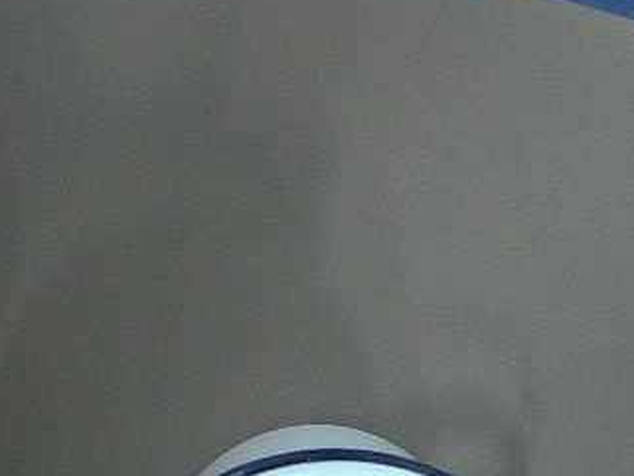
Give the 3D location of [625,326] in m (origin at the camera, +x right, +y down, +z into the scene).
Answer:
(0.100, 0.029, 0.296)

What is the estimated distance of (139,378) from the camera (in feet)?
0.946

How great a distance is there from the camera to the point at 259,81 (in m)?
0.297

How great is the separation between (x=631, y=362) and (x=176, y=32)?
7.14 inches

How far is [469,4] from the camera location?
0.302 meters

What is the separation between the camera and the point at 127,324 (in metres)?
0.290

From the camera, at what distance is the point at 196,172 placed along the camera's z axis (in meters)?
0.294

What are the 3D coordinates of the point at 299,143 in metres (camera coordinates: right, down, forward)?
(-0.006, -0.031, 0.296)

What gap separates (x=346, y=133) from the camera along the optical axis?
0.297 meters

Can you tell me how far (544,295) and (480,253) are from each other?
0.024 metres

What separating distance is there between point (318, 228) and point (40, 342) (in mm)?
93

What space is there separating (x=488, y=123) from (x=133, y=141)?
11.5 centimetres

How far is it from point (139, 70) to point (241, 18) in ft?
0.122

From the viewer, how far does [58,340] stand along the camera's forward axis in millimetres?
288

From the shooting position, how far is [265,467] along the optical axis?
0.626ft

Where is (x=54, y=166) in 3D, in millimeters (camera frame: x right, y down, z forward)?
(-83, -23, 293)

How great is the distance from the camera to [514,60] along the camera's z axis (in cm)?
30.1

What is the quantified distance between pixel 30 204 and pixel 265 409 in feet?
0.321
